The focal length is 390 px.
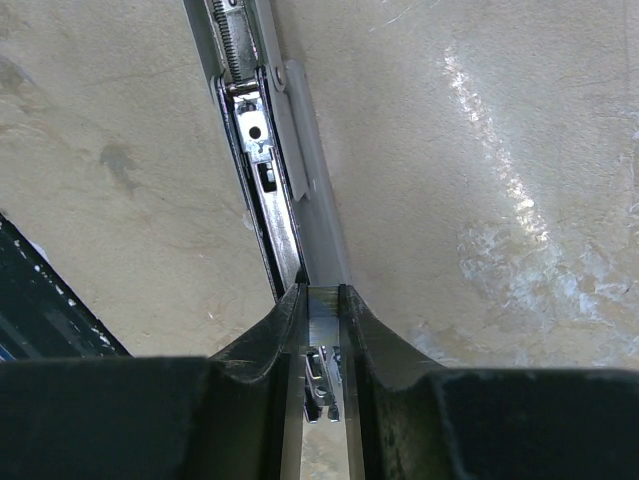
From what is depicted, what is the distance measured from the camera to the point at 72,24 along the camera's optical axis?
0.152 meters

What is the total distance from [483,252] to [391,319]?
50 millimetres

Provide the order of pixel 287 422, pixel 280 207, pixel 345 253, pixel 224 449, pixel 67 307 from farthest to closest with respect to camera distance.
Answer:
pixel 67 307
pixel 345 253
pixel 280 207
pixel 287 422
pixel 224 449

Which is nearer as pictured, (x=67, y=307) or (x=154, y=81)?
(x=154, y=81)

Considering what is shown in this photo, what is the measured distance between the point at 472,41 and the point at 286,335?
118 mm

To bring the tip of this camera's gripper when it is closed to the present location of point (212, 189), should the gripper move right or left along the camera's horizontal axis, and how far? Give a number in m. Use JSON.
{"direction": "left", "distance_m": 0.048}

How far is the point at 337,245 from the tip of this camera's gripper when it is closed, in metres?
0.026

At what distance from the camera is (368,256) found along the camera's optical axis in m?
0.171

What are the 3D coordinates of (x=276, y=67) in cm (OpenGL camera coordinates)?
(-1.8, 6.2, -13.6)

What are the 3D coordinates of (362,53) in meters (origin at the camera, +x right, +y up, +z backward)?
(0.013, 0.070, -0.142)

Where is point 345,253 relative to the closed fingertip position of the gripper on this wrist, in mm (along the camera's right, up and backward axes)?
(9, 15, -22)

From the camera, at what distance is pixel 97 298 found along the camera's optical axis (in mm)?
200

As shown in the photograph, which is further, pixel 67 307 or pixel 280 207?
pixel 67 307

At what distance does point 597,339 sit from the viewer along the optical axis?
0.170 metres

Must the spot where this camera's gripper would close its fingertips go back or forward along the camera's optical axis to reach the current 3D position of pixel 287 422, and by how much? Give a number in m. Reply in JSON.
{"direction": "back", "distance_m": 0.075}

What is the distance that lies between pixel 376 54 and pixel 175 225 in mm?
112

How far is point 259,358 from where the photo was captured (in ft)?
0.259

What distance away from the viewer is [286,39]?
0.471ft

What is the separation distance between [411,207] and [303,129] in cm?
5.3

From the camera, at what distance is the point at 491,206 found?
156 mm

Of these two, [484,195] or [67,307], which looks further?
[67,307]

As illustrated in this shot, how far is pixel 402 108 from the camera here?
147 millimetres

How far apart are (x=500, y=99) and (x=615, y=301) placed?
9.8cm

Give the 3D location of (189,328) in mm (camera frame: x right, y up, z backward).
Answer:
(-70, -42, -199)

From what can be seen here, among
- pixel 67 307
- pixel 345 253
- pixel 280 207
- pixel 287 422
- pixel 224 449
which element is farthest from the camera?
pixel 67 307

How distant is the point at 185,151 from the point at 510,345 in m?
0.167

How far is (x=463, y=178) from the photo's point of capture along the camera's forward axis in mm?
153
